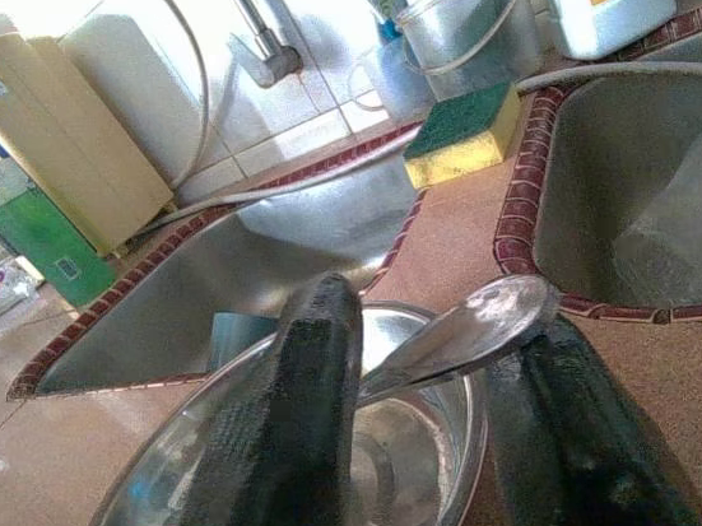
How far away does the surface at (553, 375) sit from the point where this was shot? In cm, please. The surface at (553, 375) sits about 6.9 centimetres away.
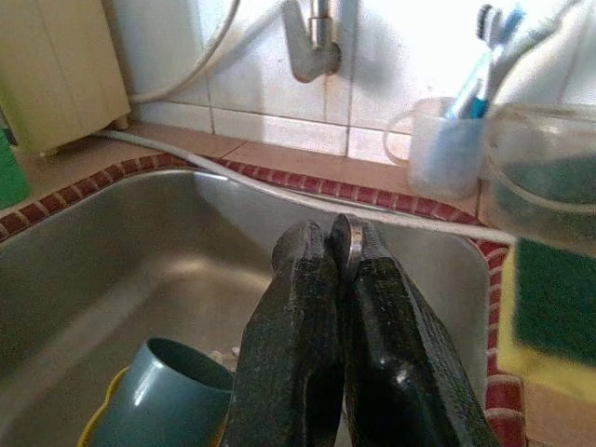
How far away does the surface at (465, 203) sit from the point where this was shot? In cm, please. The surface at (465, 203) sits about 33.7 centimetres away.
